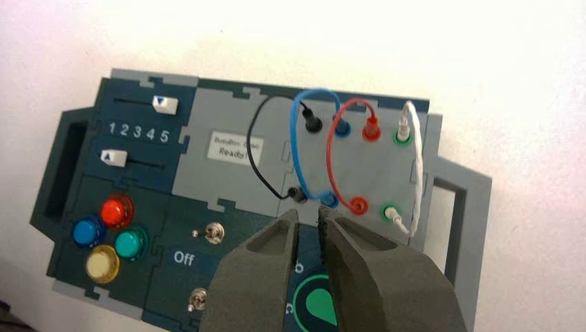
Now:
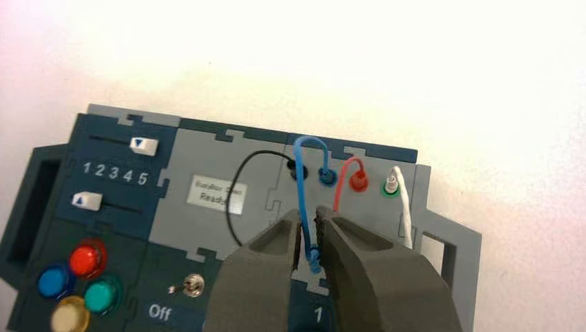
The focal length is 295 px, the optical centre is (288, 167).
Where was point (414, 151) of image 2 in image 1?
[426, 101]
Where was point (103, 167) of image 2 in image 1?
[127, 126]
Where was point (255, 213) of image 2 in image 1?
[272, 164]
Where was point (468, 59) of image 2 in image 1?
[483, 17]
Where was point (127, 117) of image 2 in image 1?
[148, 80]
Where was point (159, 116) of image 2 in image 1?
[178, 77]
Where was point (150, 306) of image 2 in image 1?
[175, 253]
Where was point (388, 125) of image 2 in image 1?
[400, 86]
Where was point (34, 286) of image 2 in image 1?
[69, 237]
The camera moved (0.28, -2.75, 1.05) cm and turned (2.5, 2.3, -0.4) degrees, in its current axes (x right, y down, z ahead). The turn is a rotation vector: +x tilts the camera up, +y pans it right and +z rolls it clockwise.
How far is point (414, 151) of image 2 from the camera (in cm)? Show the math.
Same point in image 1: (426, 101)
Lens distortion: small
Without the rotation = (426, 101) rotated by (-2.5, -2.3, 0.4) degrees = (411, 116)
Parallax in y = 116 - 151 = -35 px
Pixels from centre = 116 - 167 = -51 px
Depth = (focal length * move down - pixels from centre * move ahead) / parallax = (295 * (-2.75) - (-51) * 1.05) / (-35) = (-811.25 - (-53.55)) / (-35) = -757.7 / (-35) = 21.6 cm
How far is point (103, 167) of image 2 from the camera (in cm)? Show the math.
Same point in image 1: (127, 126)
Lens distortion: small
Without the rotation = (127, 126) rotated by (-2.5, -2.3, 0.4) degrees = (112, 137)
Parallax in y = 137 - 167 = -30 px
Pixels from centre = 137 - 167 = -30 px
Depth = (focal length * move down - pixels from centre * move ahead) / parallax = (295 * (-2.75) - (-30) * 1.05) / (-30) = (-811.25 - (-31.5)) / (-30) = -779.75 / (-30) = 26.0 cm
